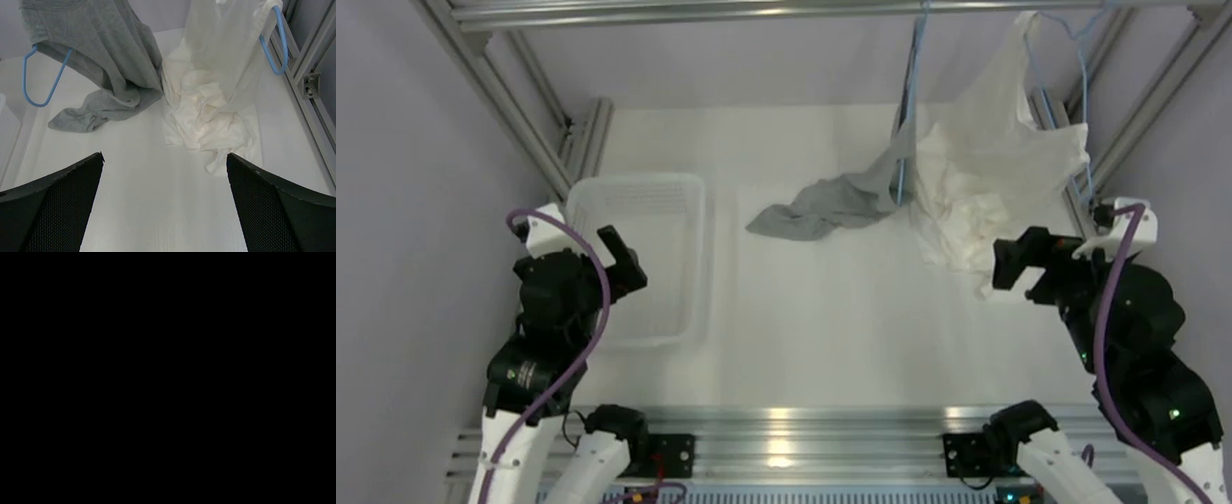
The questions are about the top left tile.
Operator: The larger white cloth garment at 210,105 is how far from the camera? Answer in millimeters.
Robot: 438 mm.
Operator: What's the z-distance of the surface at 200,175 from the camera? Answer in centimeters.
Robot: 45.5 cm.
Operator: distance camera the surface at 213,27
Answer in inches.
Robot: 15.6 in.
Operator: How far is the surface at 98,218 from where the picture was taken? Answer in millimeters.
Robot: 454 mm.
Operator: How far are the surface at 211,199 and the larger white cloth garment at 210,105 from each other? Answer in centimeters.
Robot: 19.7 cm.
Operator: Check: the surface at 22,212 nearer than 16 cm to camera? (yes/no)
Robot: Yes.
